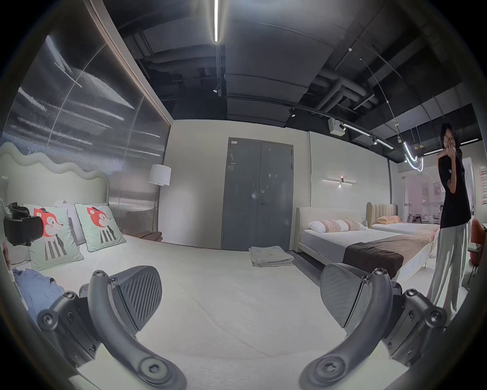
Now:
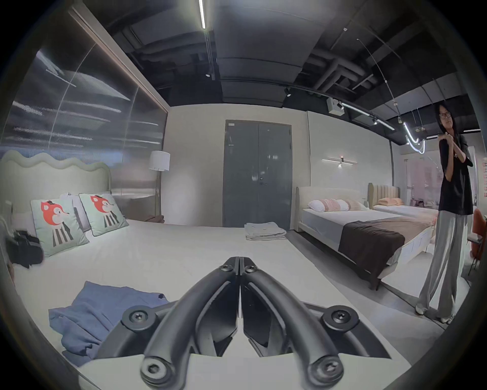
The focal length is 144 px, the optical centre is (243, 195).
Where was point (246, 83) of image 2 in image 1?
[251, 101]
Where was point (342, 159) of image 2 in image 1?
[342, 179]
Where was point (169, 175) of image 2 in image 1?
[169, 190]
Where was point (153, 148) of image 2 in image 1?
[154, 160]
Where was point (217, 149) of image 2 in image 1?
[218, 167]
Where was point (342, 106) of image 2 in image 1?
[344, 126]
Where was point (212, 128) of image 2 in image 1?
[214, 145]
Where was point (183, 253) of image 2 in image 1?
[188, 281]
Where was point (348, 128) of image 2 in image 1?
[348, 148]
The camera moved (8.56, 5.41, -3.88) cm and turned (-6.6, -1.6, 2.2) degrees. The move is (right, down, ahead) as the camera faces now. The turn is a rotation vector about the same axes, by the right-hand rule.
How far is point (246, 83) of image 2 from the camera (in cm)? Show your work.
Same point in image 1: (251, 101)
Lens distortion: too large to triangulate
Estimated depth ≈ 210.5 cm
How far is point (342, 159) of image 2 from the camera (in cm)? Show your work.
Same point in image 1: (342, 179)
Lens distortion: too large to triangulate
Estimated depth ≈ 295.3 cm
